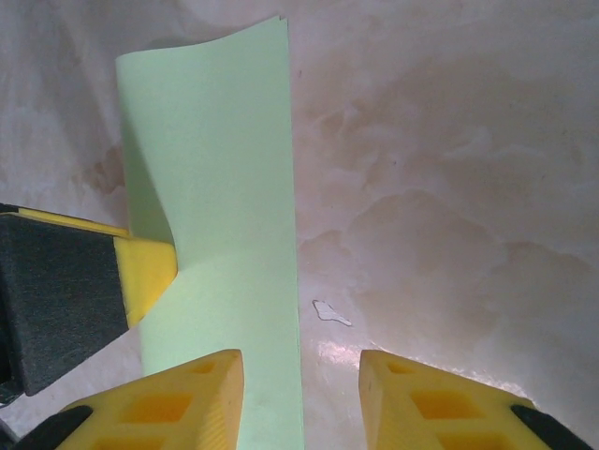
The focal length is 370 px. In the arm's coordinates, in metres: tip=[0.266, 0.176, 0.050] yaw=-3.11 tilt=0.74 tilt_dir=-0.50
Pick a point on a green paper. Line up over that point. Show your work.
Green paper: pixel (207, 108)
Where the gripper would land: (375, 322)
Offset right in the picture ≈ -0.081 m
Offset up in the picture ≈ 0.082 m
Picture right, in the arm's axes = (cos(yaw), sin(yaw)) = (cos(-3.11), sin(-3.11)) = (-1.000, -0.032)
Picture up, in the arm's axes = (-sin(yaw), cos(yaw)) = (0.032, -1.000)
Move = offset right · picture right + offset up · picture up = -0.081 · (-1.000, -0.032) + 0.082 · (0.032, -1.000) = (0.084, -0.079) m
Target = tip + move = (0.266, 0.176) + (0.084, -0.079) = (0.350, 0.097) m
Length of the move = √(0.084² + (-0.079)²) = 0.115 m
Lined up before the move (within 0.02 m)? 0.115 ≥ 0.02, so no
